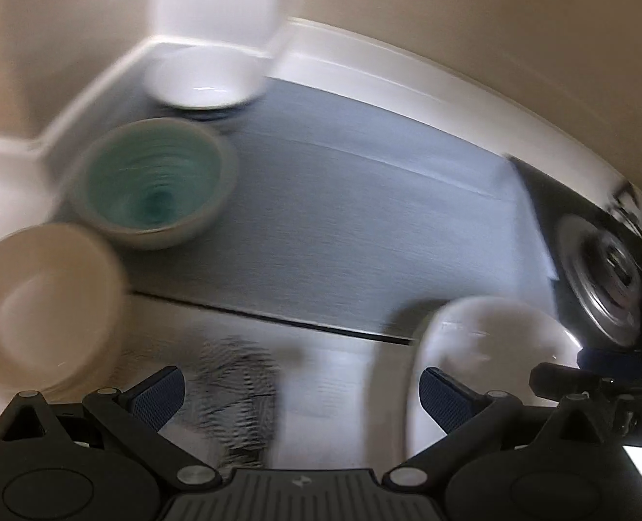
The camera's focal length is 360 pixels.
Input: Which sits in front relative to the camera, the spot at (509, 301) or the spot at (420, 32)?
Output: the spot at (509, 301)
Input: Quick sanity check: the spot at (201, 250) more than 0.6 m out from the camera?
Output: nope
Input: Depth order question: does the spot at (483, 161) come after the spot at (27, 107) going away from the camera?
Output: yep
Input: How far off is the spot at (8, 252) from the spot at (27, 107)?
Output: around 0.111 m
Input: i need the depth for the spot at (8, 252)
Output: around 0.185 m
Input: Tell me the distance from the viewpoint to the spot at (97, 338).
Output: around 0.176 m
